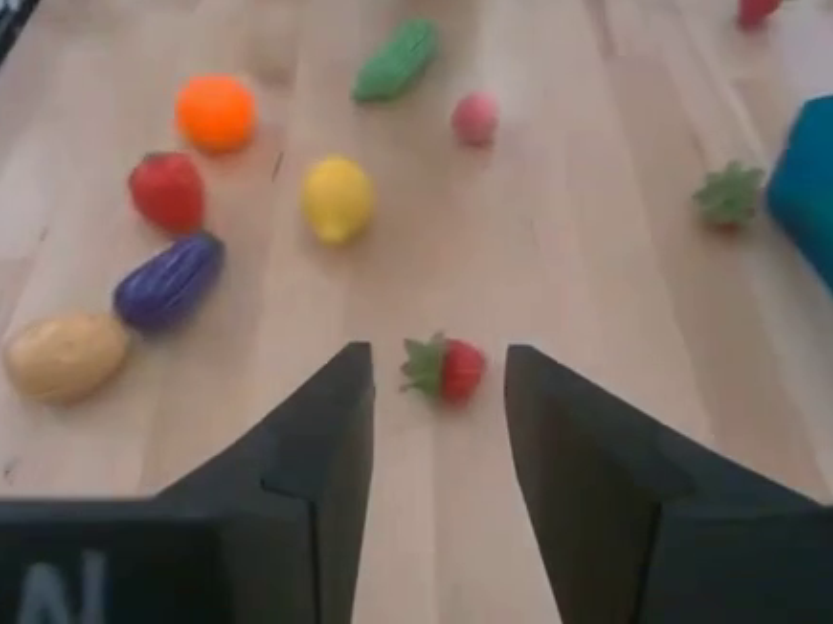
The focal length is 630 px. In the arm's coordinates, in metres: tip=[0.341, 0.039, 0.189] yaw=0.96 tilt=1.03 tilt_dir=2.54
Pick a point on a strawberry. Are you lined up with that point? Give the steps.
Strawberry: at (447, 362)
Going straight down, the gripper lands at: (421, 609)
Gap right in the image ≈ 0.015 m
Gap up in the image ≈ 0.104 m
Image right, in the arm's axes = (cos(yaw), sin(yaw)) = (cos(0.96), sin(0.96)) = (0.574, 0.819)
Image up, in the arm's axes = (-sin(yaw), cos(yaw)) = (-0.819, 0.574)
Move = gap right · image right + gap up · image up = 0.015 · (0.574, 0.819) + 0.104 · (-0.819, 0.574) = (-0.077, 0.072) m
Target = tip + move = (0.341, 0.039) + (-0.077, 0.072) = (0.264, 0.111) m
Distance to move = √((-0.077)² + 0.072²) = 0.105 m
Lined up (within 0.02 m)? 0.105 ≥ 0.02, so no
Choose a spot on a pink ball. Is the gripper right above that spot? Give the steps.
Pink ball: at (475, 113)
Going straight down, the gripper lands at: (421, 609)
Gap right in the image ≈ 0.044 m
Gap up in the image ≈ 0.288 m
Image right, in the arm's axes = (cos(yaw), sin(yaw)) = (cos(0.96), sin(0.96)) = (0.574, 0.819)
Image up, in the arm's axes = (-sin(yaw), cos(yaw)) = (-0.819, 0.574)
Move = gap right · image right + gap up · image up = 0.044 · (0.574, 0.819) + 0.288 · (-0.819, 0.574) = (-0.211, 0.201) m
Target = tip + move = (0.341, 0.039) + (-0.211, 0.201) = (0.130, 0.240) m
Distance to move = √((-0.211)² + 0.201²) = 0.291 m
Lined up (within 0.02 m)? 0.291 ≥ 0.02, so no
